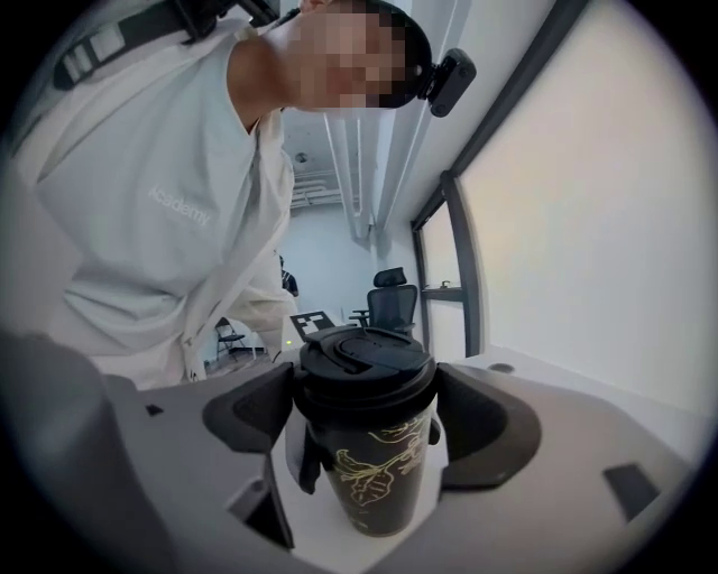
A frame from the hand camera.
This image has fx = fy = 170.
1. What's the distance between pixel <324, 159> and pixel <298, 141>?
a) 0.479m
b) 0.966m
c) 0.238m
a
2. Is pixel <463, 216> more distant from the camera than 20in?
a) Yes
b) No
a
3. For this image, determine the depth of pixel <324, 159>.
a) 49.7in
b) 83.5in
b
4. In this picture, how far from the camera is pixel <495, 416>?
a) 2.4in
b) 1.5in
b
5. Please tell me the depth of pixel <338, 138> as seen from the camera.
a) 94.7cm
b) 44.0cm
a
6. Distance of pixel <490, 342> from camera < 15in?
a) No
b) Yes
a
